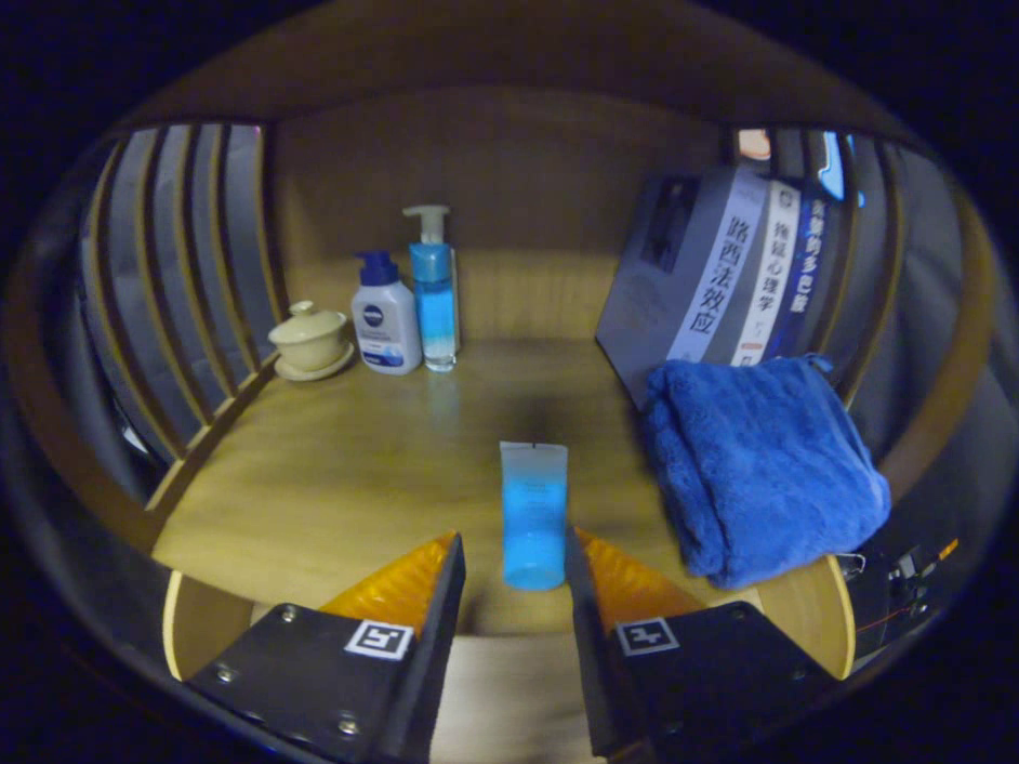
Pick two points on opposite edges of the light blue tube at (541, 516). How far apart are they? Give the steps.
Actual size ≈ 3.5 cm
Endpoints: (503, 517), (567, 516)
Apparent size = √((567 - 503)² + (517 - 516)²) = 64 px
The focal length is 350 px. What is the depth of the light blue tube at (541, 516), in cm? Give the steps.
Depth = focal length × actual size / apparent size = 350 × 3.5 / 64 = 19.1 cm
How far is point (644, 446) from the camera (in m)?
0.27
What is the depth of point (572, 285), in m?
0.38
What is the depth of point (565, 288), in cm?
38.6
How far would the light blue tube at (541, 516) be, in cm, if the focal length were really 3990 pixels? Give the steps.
Depth = focal length × actual size / apparent size = 3990 × 3.5 / 64 = 218.2 cm
